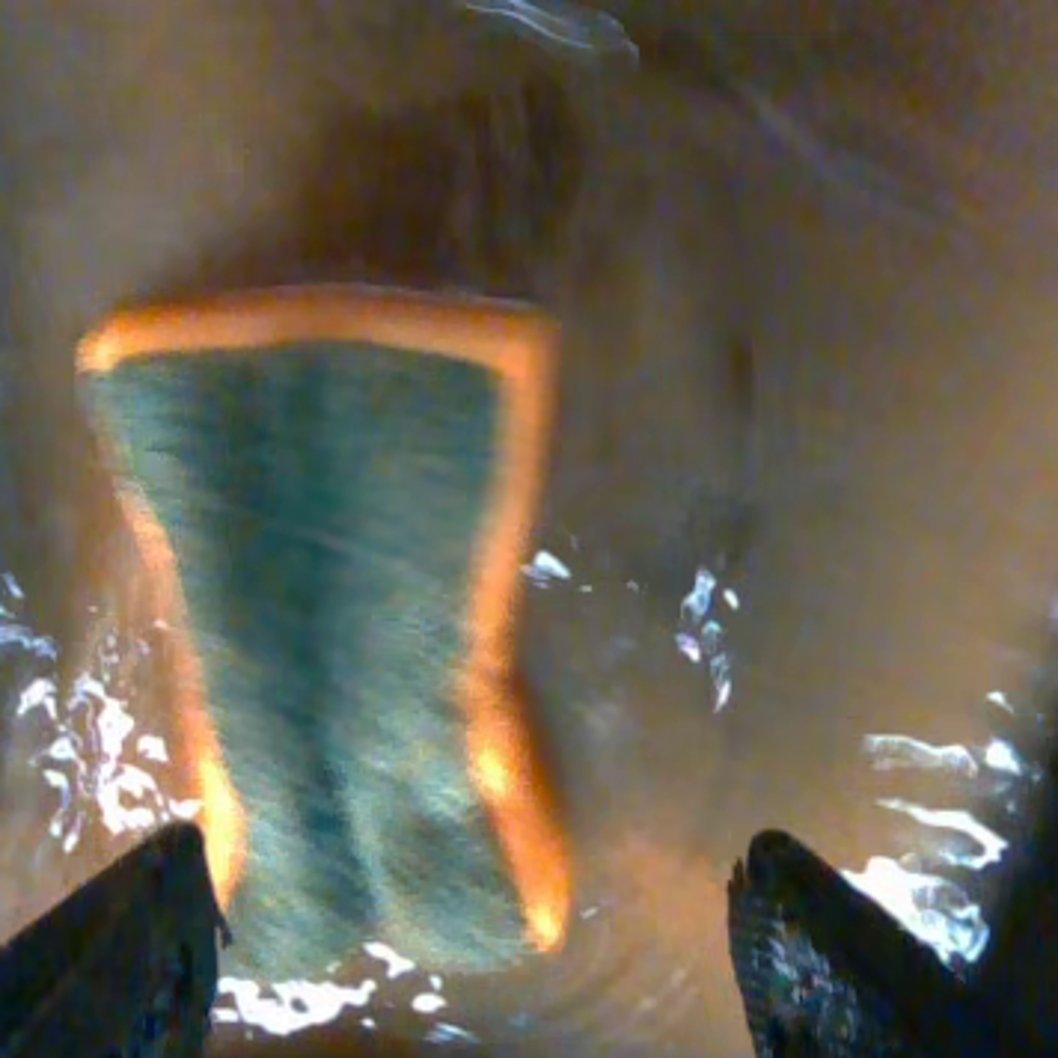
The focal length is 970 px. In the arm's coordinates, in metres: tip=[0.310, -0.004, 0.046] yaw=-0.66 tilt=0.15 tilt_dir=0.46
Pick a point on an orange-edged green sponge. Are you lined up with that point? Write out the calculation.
Orange-edged green sponge: pixel (334, 607)
Where the gripper would land: (449, 722)
Offset right in the image ~ -0.014 m
Offset up in the image ~ 0.017 m
Image right, in the arm's axes = (cos(yaw), sin(yaw)) = (cos(-0.66), sin(-0.66)) = (0.790, -0.613)
Image up, in the arm's axes = (-sin(yaw), cos(yaw)) = (0.613, 0.790)
Move = offset right * image right + offset up * image up = -0.014 * (0.790, -0.613) + 0.017 * (0.613, 0.790) = (-0.001, 0.022) m
New position = tip + move = (0.310, -0.004) + (-0.001, 0.022) = (0.309, 0.018) m
Length of the move = sqrt((-0.001)**2 + 0.022**2) = 0.022 m
Lined up (within 0.02 m)? 0.022 >= 0.02, so no
